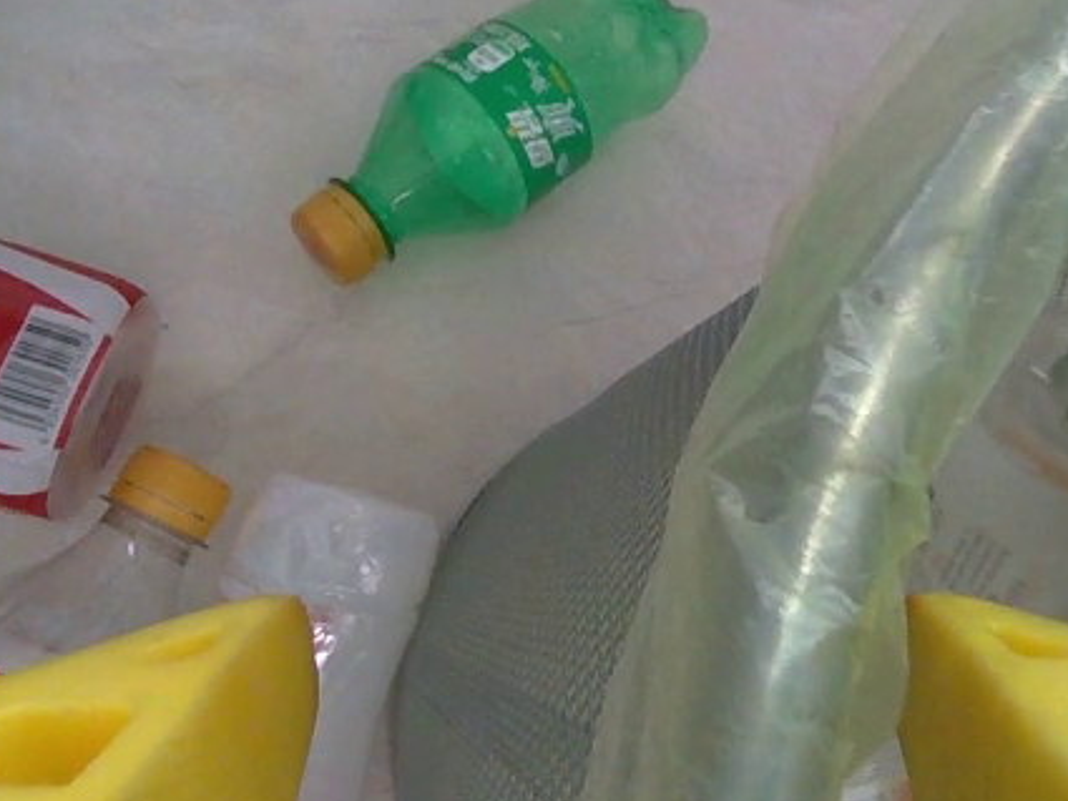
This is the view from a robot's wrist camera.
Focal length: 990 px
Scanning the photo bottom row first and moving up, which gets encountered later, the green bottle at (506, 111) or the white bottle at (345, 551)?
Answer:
the green bottle
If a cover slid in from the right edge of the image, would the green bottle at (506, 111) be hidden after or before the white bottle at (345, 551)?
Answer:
before
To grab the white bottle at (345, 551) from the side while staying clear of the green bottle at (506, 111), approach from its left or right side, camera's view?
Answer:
left
